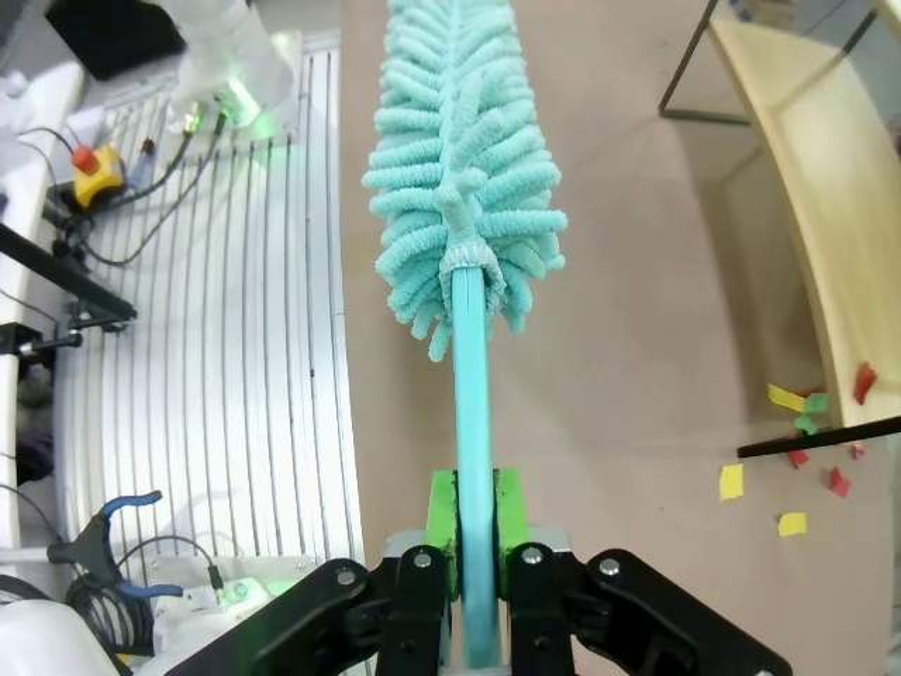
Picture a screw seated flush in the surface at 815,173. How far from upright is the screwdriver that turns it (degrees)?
1

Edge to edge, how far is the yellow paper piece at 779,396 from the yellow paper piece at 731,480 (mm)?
77

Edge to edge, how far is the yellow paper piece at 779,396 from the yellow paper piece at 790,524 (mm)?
106

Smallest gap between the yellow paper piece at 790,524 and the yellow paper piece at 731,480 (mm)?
55

